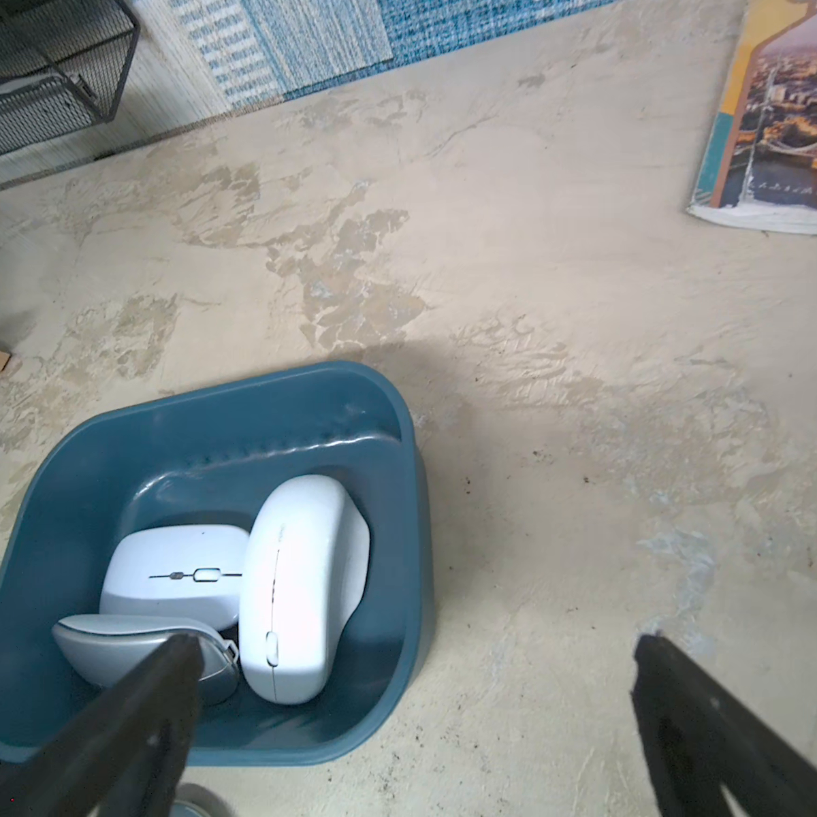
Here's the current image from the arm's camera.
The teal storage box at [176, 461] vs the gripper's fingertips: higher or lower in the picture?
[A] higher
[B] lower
[A]

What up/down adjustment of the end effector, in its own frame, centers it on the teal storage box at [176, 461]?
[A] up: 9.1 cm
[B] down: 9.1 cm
[B]

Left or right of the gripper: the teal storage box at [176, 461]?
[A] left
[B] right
[A]

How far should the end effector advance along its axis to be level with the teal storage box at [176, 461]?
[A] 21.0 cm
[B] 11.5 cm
[A]

